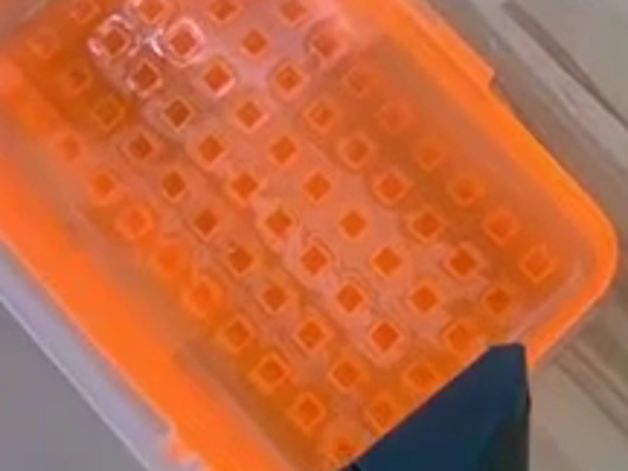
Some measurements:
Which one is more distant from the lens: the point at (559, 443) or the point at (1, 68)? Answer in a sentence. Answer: Of the point at (559, 443) and the point at (1, 68), the more remote from the camera is the point at (1, 68).
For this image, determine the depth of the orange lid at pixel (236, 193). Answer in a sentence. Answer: From the lens, the orange lid at pixel (236, 193) is about 0.325m away.
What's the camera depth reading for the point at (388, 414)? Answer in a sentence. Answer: The camera depth at the point at (388, 414) is 0.306m.
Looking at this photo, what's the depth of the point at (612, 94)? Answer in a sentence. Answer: Measured from the camera, the point at (612, 94) is 0.299m away.
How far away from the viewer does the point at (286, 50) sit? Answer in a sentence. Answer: Seen from the camera, the point at (286, 50) lies at a depth of 0.324m.
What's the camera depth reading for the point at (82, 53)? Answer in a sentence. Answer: The point at (82, 53) sits 0.343m from the camera.
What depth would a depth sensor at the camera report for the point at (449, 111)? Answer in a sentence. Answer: The point at (449, 111) sits 0.307m from the camera.
